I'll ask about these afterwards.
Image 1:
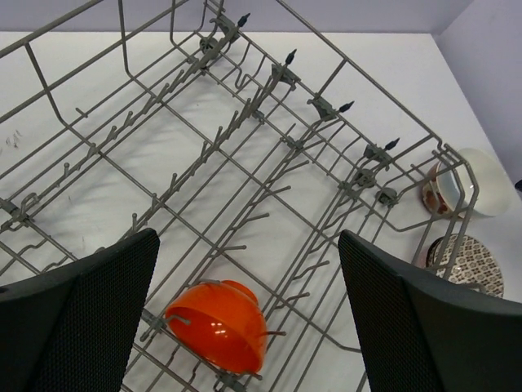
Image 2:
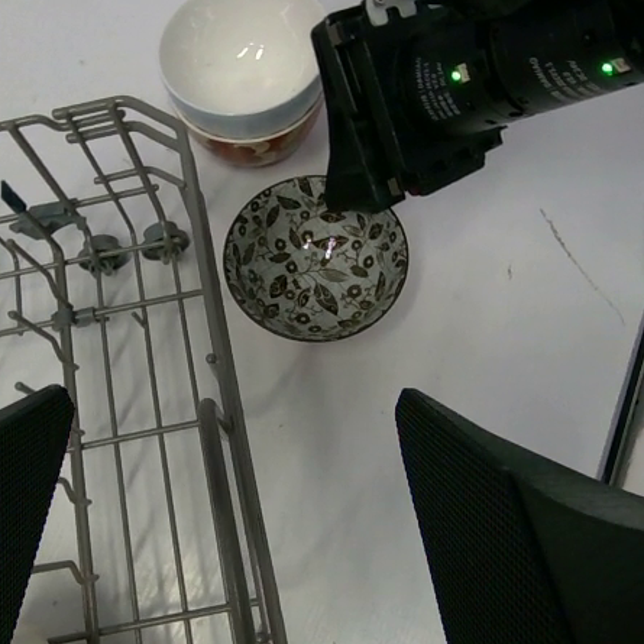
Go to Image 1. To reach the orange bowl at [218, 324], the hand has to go left.
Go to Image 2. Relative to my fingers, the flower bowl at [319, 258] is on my right.
